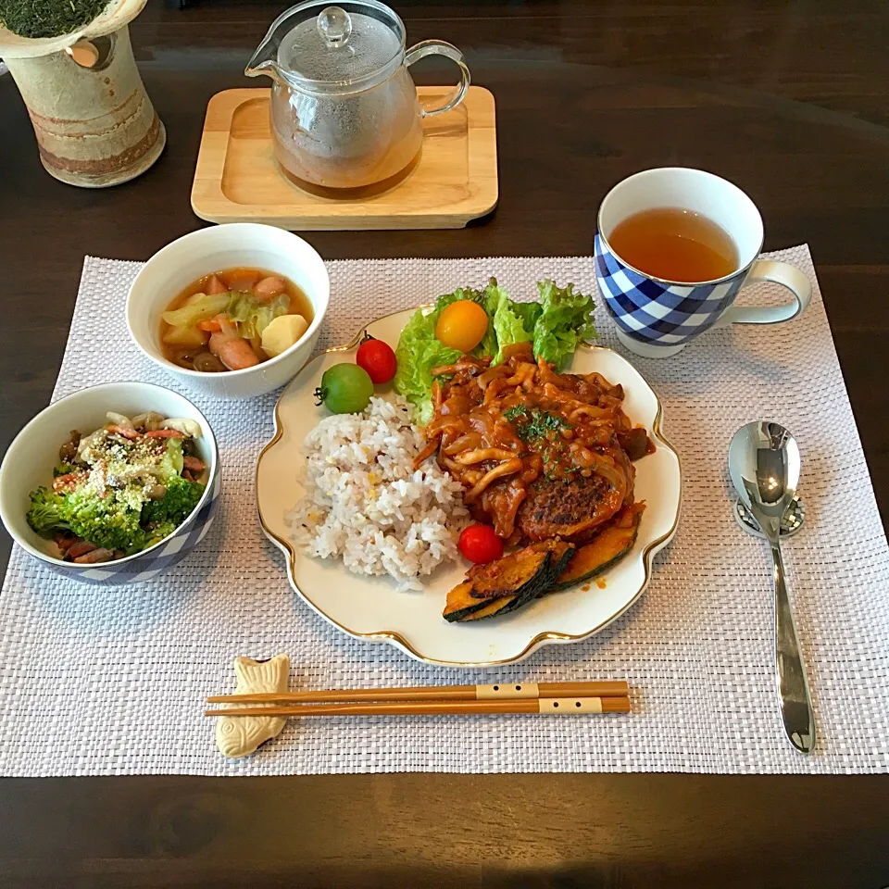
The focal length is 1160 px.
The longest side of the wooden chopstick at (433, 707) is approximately 22 cm.
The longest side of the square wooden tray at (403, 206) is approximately 20 cm.
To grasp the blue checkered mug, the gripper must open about 11 cm.
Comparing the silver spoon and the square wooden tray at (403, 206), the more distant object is the square wooden tray.
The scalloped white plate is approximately 21 cm in width.
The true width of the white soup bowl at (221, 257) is 12 cm.
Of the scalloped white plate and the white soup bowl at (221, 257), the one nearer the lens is the scalloped white plate.
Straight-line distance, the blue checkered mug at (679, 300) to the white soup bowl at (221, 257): 27 cm.
